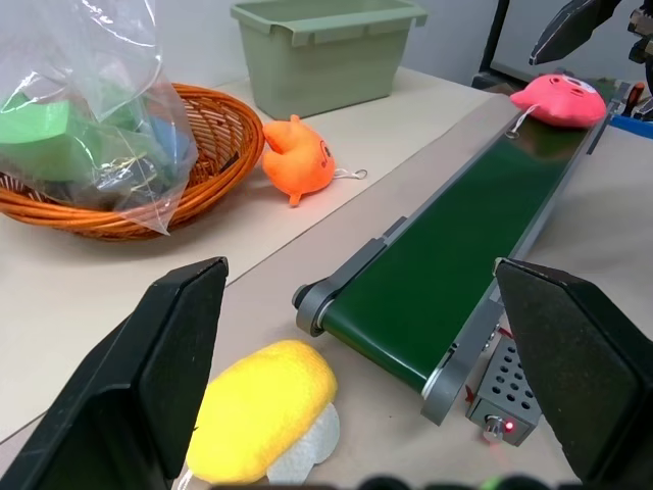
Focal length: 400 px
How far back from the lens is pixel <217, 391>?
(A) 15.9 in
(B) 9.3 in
B
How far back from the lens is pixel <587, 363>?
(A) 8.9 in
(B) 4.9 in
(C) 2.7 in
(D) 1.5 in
C
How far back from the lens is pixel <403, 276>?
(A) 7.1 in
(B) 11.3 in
B
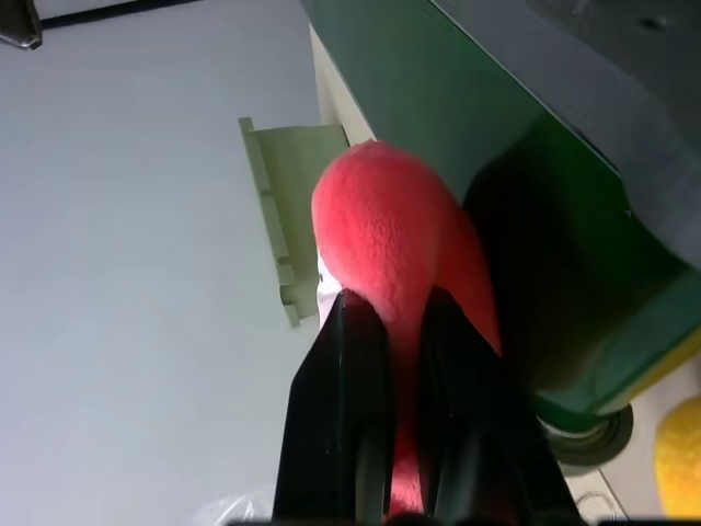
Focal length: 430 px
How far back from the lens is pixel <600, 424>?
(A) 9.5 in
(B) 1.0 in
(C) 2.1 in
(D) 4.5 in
D
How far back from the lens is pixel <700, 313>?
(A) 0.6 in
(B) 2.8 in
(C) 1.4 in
B
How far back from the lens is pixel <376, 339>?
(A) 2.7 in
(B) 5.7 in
A
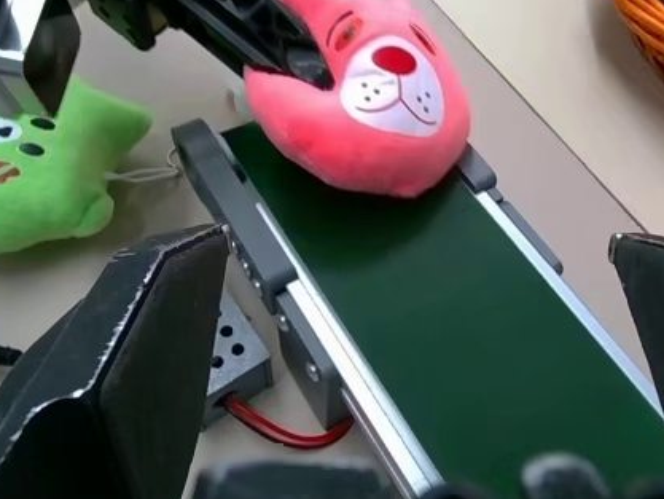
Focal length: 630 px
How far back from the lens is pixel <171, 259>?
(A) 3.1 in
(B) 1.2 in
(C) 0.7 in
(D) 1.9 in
A
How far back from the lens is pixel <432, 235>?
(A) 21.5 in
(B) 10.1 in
B
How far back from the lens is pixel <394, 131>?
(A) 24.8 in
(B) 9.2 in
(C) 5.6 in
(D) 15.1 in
B
